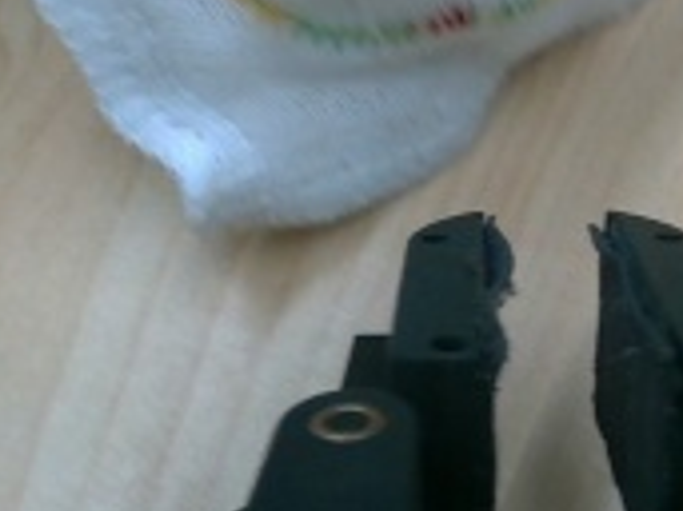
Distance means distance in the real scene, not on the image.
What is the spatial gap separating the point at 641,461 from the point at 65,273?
0.100 m

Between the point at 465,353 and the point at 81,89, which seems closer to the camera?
the point at 465,353

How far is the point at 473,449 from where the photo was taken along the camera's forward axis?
8.0 cm

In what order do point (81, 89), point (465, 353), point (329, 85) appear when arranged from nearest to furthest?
point (465, 353) < point (329, 85) < point (81, 89)

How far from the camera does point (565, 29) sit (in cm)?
14.3

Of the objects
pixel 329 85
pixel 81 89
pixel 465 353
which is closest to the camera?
pixel 465 353

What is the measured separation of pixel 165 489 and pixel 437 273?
5.7 cm

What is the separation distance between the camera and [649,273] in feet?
0.286

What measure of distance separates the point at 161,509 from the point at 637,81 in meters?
0.101

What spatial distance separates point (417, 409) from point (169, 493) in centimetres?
5.9

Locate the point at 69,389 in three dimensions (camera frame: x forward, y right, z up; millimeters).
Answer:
(137, -40, -20)

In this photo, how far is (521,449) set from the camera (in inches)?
4.67

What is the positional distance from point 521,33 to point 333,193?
0.039 meters

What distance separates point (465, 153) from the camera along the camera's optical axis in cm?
14.2

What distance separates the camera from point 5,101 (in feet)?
0.543

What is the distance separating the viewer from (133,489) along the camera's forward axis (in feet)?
0.420

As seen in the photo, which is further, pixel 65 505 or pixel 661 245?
pixel 65 505

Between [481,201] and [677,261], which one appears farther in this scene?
[481,201]

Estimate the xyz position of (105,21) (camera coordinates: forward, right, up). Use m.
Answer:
(0.123, -0.030, 0.031)

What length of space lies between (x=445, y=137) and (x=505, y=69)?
0.054ft

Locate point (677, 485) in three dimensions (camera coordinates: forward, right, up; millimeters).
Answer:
(73, 30, -21)

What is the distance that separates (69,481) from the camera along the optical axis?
0.428 feet

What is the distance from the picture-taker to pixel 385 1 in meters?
0.120
